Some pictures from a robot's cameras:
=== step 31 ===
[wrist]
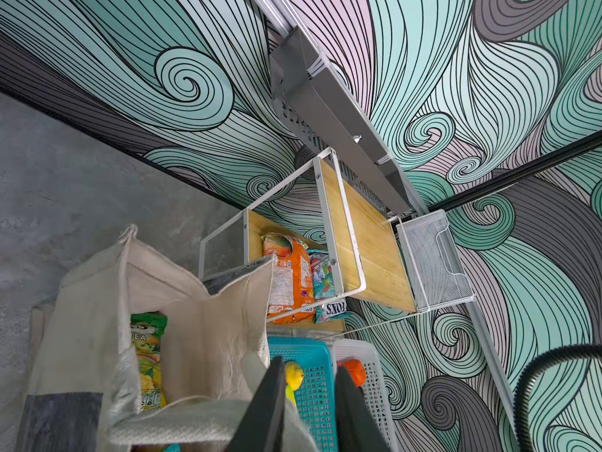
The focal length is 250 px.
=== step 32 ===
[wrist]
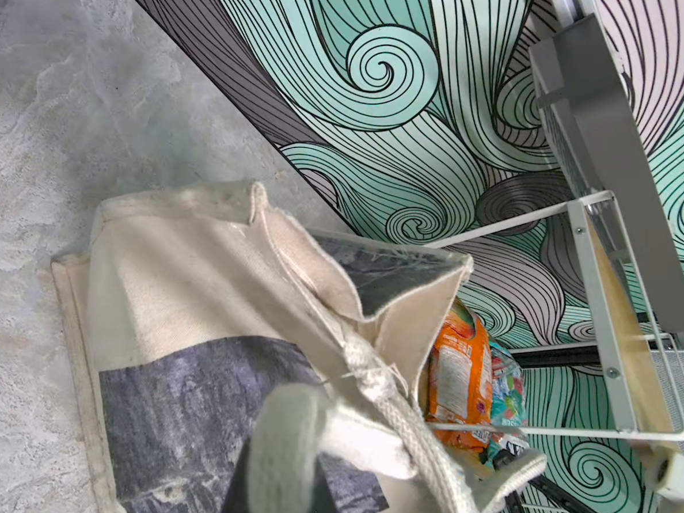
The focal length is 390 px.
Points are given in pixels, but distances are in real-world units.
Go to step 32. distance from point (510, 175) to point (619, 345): 33.2 cm
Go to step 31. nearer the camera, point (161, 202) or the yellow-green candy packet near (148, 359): the yellow-green candy packet near (148, 359)
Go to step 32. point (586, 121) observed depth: 37.2 cm
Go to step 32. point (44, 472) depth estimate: 27.4 cm
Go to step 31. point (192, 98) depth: 48.1 cm
